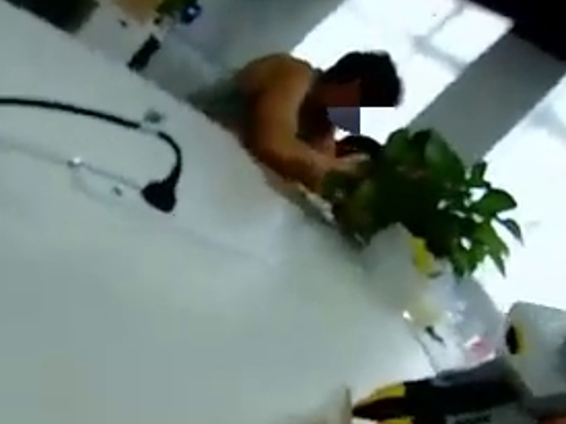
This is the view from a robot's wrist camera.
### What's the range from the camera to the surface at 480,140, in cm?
The depth is 262.0 cm.

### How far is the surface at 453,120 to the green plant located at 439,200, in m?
Best guess: 2.167 m.

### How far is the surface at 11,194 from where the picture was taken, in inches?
About 9.4 in.

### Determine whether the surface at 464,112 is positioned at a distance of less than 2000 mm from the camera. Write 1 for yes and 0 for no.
0

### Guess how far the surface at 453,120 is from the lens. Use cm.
277.9 cm, roughly.

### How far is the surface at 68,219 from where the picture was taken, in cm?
The depth is 26.8 cm.

